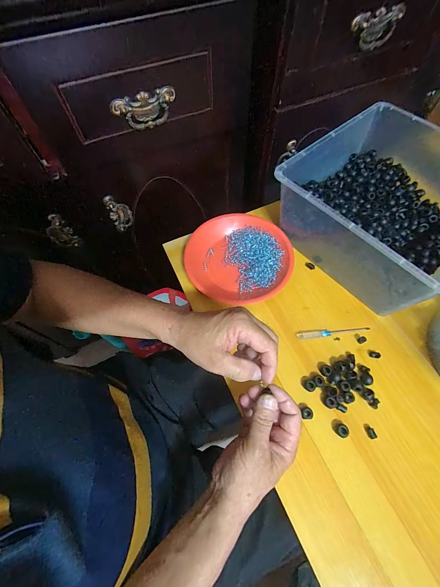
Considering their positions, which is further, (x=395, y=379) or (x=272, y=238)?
(x=272, y=238)

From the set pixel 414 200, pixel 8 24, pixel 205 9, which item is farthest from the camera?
pixel 414 200

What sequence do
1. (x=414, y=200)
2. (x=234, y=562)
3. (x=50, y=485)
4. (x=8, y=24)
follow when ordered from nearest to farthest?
1. (x=50, y=485)
2. (x=8, y=24)
3. (x=234, y=562)
4. (x=414, y=200)

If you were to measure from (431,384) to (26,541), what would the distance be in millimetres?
525

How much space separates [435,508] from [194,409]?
0.350m

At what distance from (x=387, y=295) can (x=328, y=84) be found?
0.365m

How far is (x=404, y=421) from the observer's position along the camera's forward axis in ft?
1.277

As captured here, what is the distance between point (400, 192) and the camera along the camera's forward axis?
534 millimetres

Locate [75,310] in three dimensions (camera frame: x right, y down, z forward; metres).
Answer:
(-0.185, 0.022, 0.333)

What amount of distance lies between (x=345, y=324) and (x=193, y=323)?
0.950 ft

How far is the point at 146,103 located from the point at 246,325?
1.121ft

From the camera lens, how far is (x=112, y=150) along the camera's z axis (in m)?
0.415

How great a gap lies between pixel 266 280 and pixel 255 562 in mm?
447

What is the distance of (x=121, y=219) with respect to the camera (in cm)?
53.7

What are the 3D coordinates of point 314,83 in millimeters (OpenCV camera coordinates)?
(156, -345, 429)

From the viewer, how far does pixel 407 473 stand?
0.355 meters

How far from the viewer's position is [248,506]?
0.871 feet

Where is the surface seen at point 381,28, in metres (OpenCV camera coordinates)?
(0.246, -0.403, 0.397)

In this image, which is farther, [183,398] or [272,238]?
[272,238]

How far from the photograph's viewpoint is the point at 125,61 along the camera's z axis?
332 mm

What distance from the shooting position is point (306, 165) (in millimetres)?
456

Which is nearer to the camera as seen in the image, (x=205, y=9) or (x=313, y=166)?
(x=205, y=9)

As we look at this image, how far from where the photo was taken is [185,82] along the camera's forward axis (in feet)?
1.221
